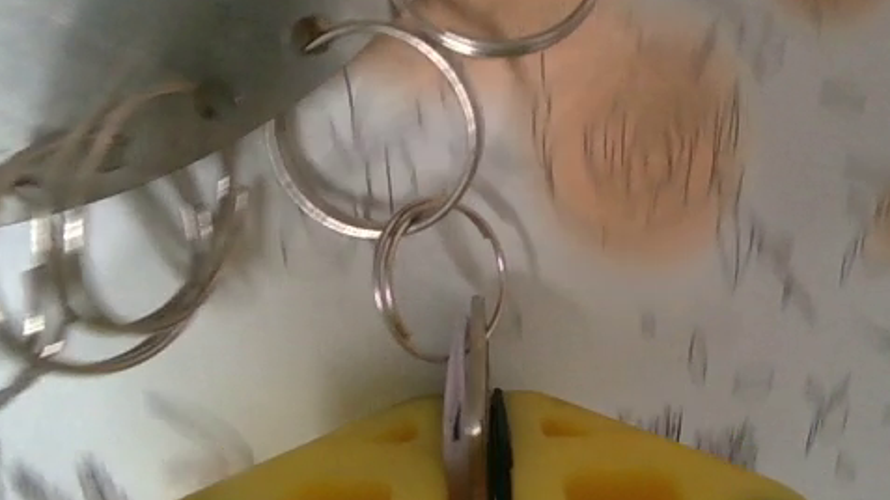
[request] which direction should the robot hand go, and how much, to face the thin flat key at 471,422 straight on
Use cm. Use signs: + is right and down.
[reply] (-0.1, -1.2)
